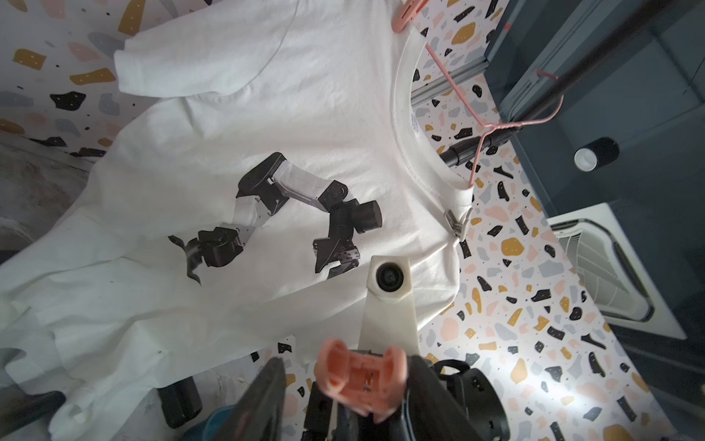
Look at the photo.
Out of the surface at (455, 19) and the surface at (308, 187), which one is the farther away?
Answer:
the surface at (455, 19)
i need the depth for the surface at (86, 288)
[inches]
Answer:
about 12.5 inches
How far does the camera sit from the surface at (539, 304)? [inches]
Answer:
about 27.3 inches
I'm trying to figure out how much farther back the surface at (185, 407) is than the surface at (101, 322). Any idea? [inches]
Answer:
about 2.4 inches
What's the distance from my viewpoint to the surface at (307, 289)? [inches]
Answer:
about 13.0 inches
Measure the surface at (307, 289) to the surface at (86, 288), straight line. [inches]
Answer:
about 11.1 inches
